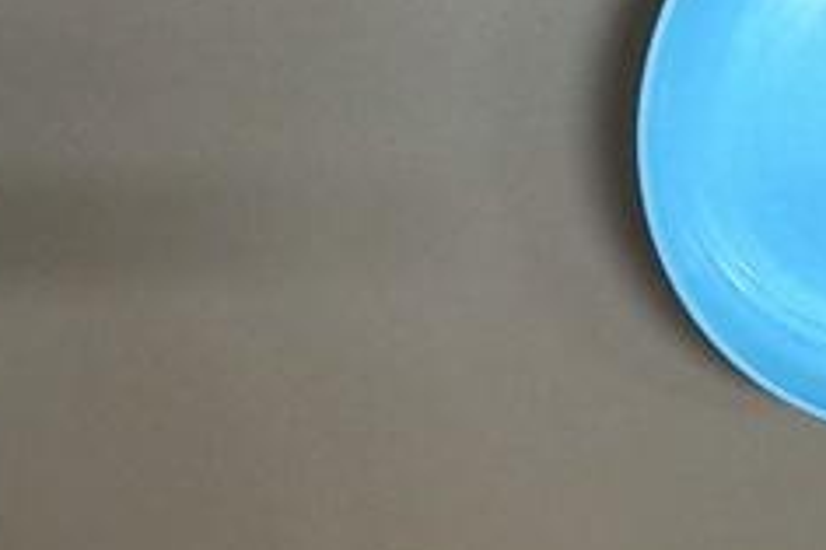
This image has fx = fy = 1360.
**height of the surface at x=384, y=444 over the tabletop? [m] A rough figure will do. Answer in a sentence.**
Its height is 0.00 m.

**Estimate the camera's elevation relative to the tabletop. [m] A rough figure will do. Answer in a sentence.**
It's 0.39 m up.

